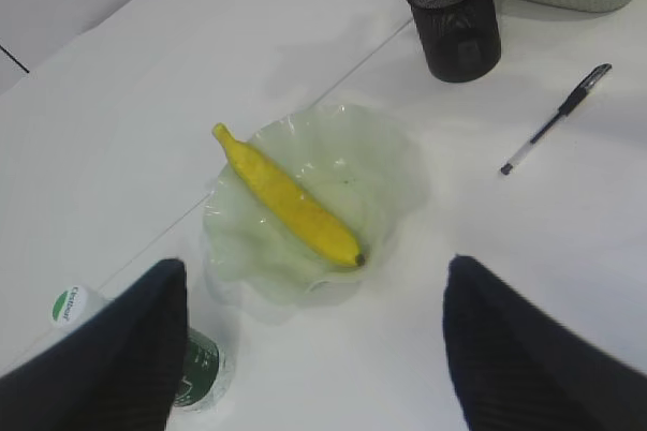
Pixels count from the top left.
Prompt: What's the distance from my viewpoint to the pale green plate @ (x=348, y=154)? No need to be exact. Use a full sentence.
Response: The range from the camera to the pale green plate @ (x=348, y=154) is 564 mm.

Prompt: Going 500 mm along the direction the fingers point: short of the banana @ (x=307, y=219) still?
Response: no

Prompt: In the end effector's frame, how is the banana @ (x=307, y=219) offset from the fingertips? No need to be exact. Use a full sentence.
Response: The hand-frame displacement from the fingertips to the banana @ (x=307, y=219) is 2 mm to the left, 165 mm down and 351 mm forward.

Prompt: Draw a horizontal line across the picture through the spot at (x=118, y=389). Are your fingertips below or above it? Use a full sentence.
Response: In the picture, the fingertips are above the spot at (x=118, y=389).

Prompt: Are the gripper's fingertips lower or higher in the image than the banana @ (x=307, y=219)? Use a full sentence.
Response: In the image, the gripper's fingertips appear lower than the banana @ (x=307, y=219).

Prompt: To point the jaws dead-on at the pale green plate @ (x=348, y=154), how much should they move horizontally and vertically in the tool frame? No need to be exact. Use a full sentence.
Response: In gripper coordinates, pointing the fingers straight at the pale green plate @ (x=348, y=154) calls for a shift of 41 mm to the right and 127 mm down.

